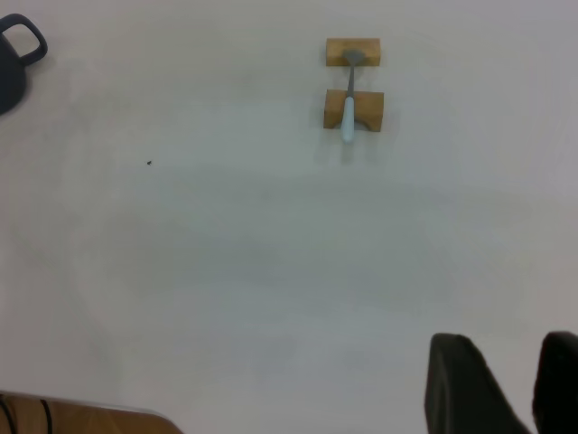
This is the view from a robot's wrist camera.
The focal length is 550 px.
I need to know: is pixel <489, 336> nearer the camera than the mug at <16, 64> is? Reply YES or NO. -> YES.
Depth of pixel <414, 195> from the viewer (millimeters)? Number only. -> 552
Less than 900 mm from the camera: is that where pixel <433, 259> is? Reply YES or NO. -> YES.
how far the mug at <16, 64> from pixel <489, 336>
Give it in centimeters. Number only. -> 57.0
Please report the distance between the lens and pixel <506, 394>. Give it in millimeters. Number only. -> 455
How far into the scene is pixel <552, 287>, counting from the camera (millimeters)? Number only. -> 502
